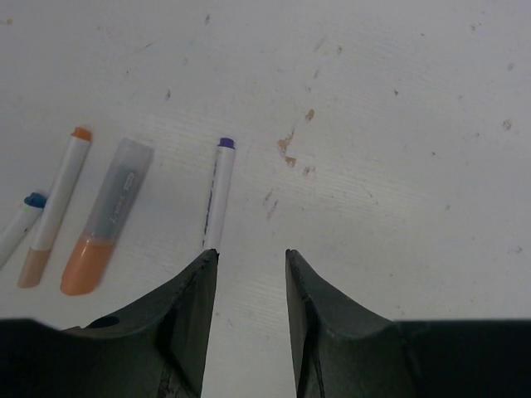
In this image, how far are the gripper's fingertips from the stubby grey-and-orange pen cap, in cm? Leave out the unit. Answer: 13.0
what's the side-to-side gap from the fingers to the uncapped orange-tipped pen at 54,208
I need it in cm. Answer: 14.6 left
What's the approach-axis offset to the blue-tipped pen at 18,222 from the fingertips, in cm? Leave out the unit. Answer: 6.1
teleop check: sideways distance from claw to the blue-tipped pen at 18,222, in cm? Answer: 17.1 left
